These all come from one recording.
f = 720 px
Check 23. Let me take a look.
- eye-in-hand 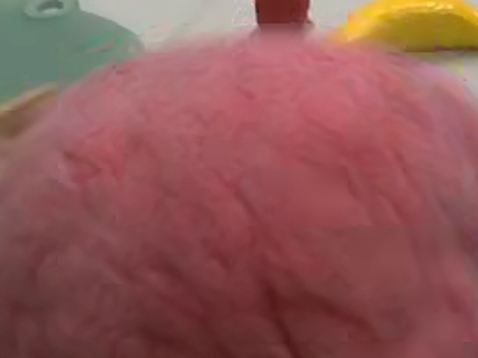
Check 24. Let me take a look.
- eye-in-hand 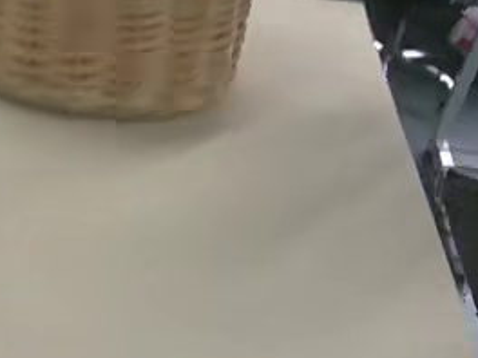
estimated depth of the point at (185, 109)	18.3 inches
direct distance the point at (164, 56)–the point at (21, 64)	3.5 inches
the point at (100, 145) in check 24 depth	16.4 inches
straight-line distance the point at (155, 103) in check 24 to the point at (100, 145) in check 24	2.0 inches
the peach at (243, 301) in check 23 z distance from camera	2.5 inches
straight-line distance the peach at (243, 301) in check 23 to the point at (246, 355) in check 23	0.2 inches
